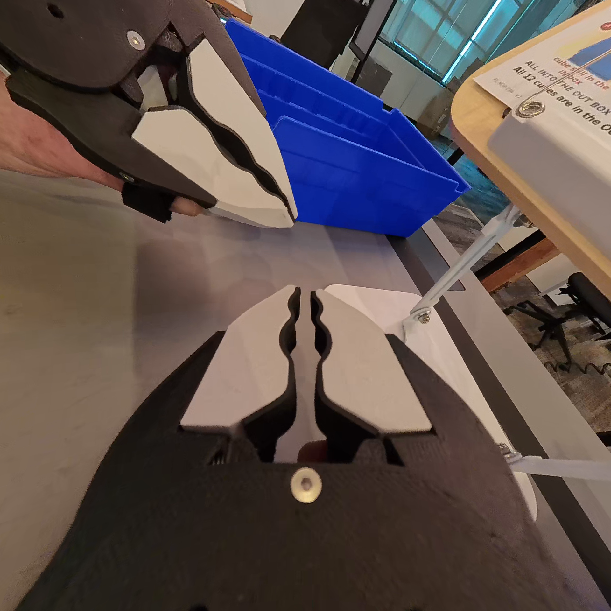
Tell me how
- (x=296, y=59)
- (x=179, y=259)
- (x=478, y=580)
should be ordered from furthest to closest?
1. (x=296, y=59)
2. (x=179, y=259)
3. (x=478, y=580)

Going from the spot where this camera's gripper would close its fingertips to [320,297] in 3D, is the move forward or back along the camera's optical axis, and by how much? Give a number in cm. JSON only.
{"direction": "back", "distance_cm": 2.8}

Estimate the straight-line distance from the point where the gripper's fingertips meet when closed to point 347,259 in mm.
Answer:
174

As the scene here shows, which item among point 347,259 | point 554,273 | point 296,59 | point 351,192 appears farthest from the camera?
point 554,273

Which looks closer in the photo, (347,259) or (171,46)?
(171,46)

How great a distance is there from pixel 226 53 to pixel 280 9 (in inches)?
204.46

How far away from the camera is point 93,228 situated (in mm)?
187

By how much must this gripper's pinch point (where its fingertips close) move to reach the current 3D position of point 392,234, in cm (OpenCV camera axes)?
(13.1, -10.0, 24.3)

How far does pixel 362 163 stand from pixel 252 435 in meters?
0.26

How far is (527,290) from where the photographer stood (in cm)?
296.7

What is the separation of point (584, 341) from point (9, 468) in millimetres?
4211

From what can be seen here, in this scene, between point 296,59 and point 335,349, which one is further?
point 296,59

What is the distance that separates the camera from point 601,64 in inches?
5.63

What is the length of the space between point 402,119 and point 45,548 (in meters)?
0.57

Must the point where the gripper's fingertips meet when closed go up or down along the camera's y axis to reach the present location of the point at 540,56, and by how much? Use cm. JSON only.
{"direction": "up", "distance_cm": 14.6}

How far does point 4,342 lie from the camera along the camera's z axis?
0.430 ft

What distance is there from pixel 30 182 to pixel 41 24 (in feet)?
0.50

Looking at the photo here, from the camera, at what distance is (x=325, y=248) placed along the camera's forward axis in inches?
11.79

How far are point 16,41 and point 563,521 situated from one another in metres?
0.44

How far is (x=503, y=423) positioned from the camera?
0.26 m

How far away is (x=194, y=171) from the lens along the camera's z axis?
4.77 inches

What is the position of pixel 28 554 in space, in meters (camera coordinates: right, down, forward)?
(-0.108, 0.097, 0.100)

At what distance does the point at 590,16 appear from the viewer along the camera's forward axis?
0.514 ft

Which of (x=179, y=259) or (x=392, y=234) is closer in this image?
(x=179, y=259)

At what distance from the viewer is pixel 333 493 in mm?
49

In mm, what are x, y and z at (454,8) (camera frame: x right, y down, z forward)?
(2401, -4790, 4129)

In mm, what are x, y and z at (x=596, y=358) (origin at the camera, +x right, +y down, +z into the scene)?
(3095, 566, 2724)
